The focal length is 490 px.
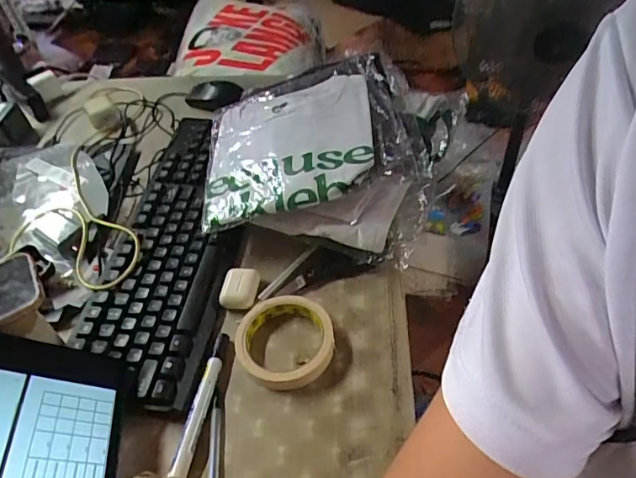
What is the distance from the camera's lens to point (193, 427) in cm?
43.2

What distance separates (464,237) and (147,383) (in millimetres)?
1260

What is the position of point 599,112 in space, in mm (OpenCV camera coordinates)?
(112, -51, 194)

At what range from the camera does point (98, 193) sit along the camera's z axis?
65.5 centimetres

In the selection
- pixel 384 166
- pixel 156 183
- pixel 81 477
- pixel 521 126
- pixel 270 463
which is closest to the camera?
pixel 81 477

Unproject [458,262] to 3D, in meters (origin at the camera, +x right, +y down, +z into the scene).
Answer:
(0.431, 0.071, 1.497)

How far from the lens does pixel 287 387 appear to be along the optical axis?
1.502 ft

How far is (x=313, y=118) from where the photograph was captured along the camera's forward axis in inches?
24.31

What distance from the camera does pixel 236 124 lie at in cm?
67.5

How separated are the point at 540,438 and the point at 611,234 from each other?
0.09 m

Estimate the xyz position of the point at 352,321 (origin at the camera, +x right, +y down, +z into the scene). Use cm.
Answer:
(3.5, 8.5, 50.1)

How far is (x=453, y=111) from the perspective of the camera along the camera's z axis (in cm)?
61.8

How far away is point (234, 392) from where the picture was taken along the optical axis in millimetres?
463

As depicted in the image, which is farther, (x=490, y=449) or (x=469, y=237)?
(x=469, y=237)

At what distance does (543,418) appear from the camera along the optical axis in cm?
20.9

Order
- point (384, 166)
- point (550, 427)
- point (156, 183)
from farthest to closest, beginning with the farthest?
point (156, 183), point (384, 166), point (550, 427)

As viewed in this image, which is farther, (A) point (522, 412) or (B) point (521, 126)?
(B) point (521, 126)

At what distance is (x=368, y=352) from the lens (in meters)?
0.47

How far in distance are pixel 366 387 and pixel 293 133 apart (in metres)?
0.32

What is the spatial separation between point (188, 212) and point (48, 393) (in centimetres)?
26.7

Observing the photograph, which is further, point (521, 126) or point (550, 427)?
point (521, 126)

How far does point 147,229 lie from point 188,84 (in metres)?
0.38

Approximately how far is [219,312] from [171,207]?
16.2 cm
